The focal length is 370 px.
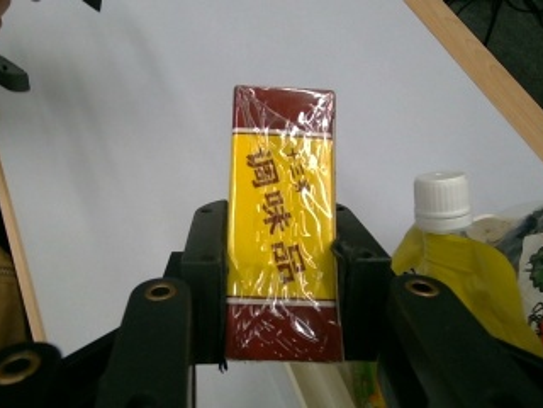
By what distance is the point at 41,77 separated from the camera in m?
0.371

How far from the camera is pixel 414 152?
398 millimetres

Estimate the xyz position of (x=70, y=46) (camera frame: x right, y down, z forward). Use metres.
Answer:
(-0.224, -0.176, 0.391)

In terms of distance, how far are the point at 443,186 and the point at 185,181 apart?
0.250 meters

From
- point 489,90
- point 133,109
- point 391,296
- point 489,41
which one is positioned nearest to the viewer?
point 391,296

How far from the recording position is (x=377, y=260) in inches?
3.09

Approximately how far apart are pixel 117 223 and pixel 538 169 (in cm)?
43.0

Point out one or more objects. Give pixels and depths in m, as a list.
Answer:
- red-and-yellow box [284, 221]: 0.090 m

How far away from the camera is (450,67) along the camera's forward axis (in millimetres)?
452

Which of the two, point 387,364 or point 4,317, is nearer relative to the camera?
point 387,364

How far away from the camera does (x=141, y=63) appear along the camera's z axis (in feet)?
1.296

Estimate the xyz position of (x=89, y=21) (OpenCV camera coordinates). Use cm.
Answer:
(-21.2, -21.2, 40.9)

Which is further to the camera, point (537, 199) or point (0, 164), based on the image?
point (537, 199)

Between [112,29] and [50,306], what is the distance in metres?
0.310

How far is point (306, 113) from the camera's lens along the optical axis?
0.313ft

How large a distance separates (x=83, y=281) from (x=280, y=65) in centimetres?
30.5

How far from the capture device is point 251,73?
410 millimetres

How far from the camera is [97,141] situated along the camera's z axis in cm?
35.2
